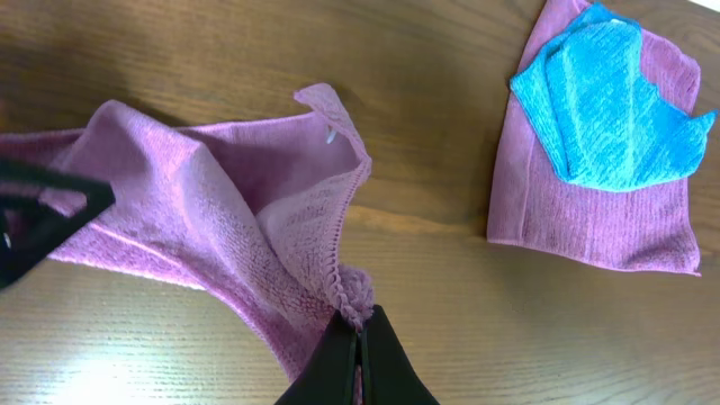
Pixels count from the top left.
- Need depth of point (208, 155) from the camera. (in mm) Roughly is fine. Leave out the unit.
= 264
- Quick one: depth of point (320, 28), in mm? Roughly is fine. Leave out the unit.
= 325
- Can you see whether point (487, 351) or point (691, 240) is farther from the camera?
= point (691, 240)
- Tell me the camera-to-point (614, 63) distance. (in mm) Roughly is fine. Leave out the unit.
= 380
